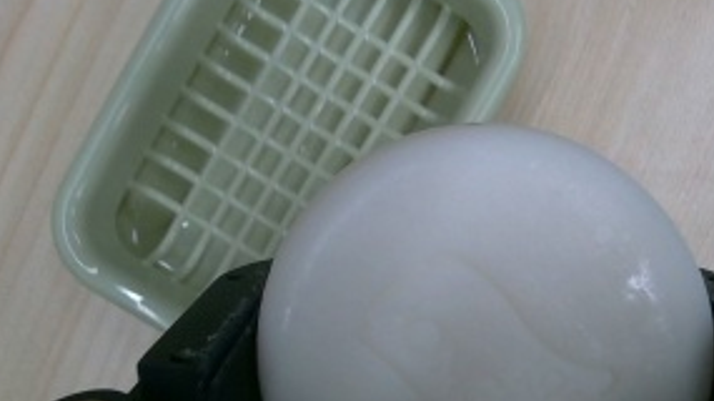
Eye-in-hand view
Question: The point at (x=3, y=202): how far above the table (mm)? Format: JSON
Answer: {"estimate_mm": 0}

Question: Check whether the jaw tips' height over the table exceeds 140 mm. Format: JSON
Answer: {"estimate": false}

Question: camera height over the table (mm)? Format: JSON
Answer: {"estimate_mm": 169}

